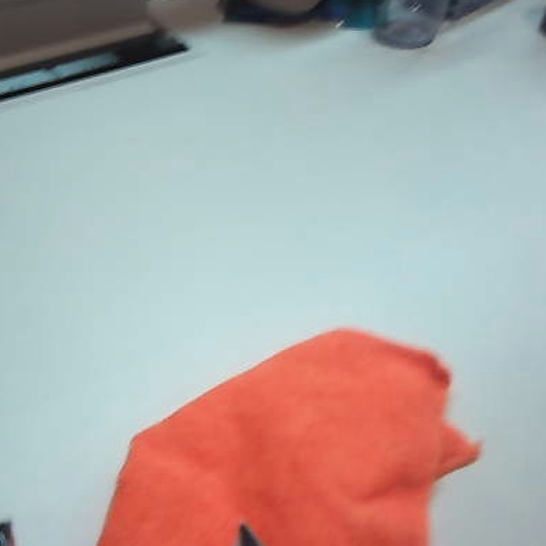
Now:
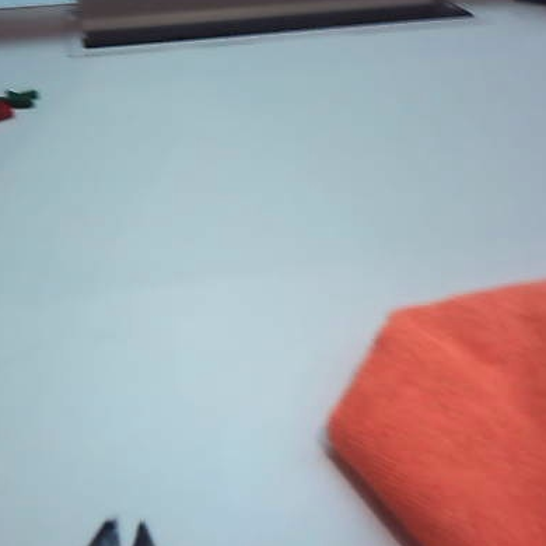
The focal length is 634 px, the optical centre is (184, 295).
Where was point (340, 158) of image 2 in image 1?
[83, 254]
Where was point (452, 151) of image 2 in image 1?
[177, 226]
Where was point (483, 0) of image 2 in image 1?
[196, 24]
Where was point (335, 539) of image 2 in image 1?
out of view
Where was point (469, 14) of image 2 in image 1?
[184, 48]
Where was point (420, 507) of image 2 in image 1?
out of view
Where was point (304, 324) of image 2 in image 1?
[66, 459]
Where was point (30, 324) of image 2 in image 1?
out of view
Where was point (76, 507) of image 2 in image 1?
out of view
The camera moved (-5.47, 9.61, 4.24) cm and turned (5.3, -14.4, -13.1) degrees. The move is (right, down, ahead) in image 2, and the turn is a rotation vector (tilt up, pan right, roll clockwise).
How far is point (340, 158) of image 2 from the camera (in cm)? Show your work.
Same point in image 1: (83, 254)
Lens distortion: small
With the camera's turn undone = (83, 254) rotated by (-5.3, 14.4, 13.1) degrees = (247, 309)
Shift in y = 309 − 158 = 151 px
Pixels from centre = 309 − 295 = 14 px
Depth = (focal length × move down − pixels from centre × move ahead) ÷ shift = (634 × 9.61 − 14 × 4.24) ÷ 151 = (6092.74 − 59.36) ÷ 151 = 6033.38 ÷ 151 = 40.0 cm
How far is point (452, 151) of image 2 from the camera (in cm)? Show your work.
Same point in image 1: (177, 226)
Lens distortion: small
With the camera's turn undone = (177, 226) rotated by (-5.3, 14.4, 13.1) degrees = (347, 302)
Shift in y = 302 − 151 = 151 px
Pixels from centre = 302 − 295 = 7 px
Depth = (focal length × move down − pixels from centre × move ahead) ÷ shift = (634 × 9.61 − 7 × 4.24) ÷ 151 = (6092.74 − 29.68) ÷ 151 = 6063.06 ÷ 151 = 40.2 cm
